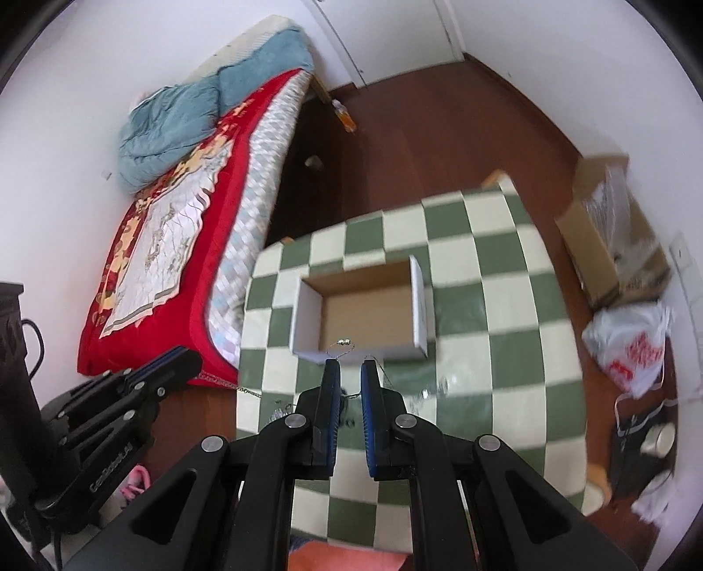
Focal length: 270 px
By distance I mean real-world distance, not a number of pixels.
how far between the spot at (199, 277) and the spot at (269, 184)
36.7 centimetres
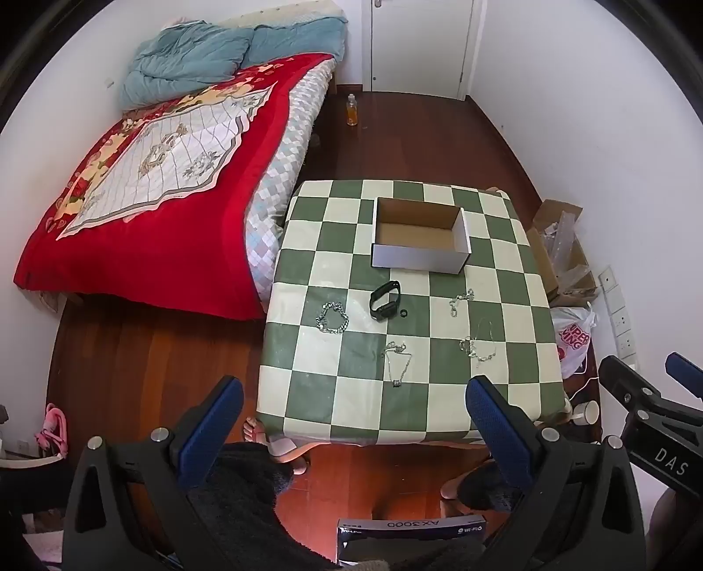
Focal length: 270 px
how far between the spot at (274, 491) and the spot at (313, 428)
21.0 centimetres
